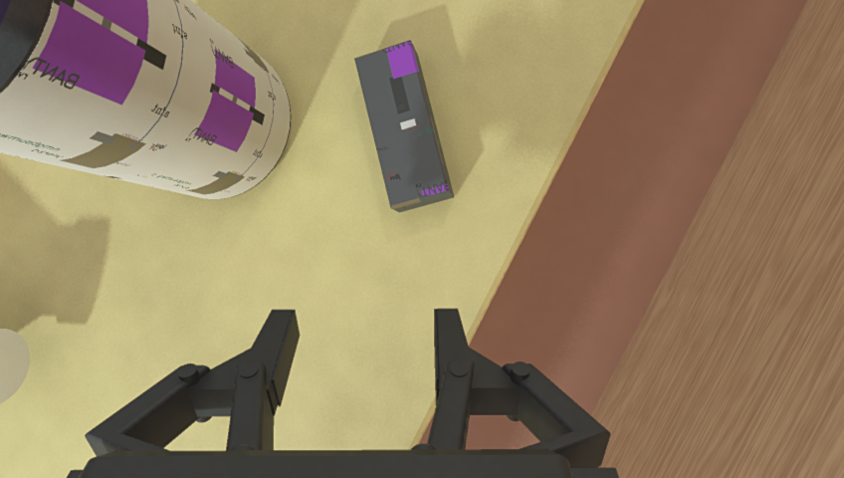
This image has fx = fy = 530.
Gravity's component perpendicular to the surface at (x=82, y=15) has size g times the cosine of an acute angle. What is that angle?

about 90 deg

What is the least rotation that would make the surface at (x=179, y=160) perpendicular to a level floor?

about 0 deg

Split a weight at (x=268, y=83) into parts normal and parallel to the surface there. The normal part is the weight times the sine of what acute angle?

about 0 deg

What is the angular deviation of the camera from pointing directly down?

about 11 deg

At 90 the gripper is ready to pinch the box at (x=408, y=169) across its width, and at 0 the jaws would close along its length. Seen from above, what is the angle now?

about 76 deg

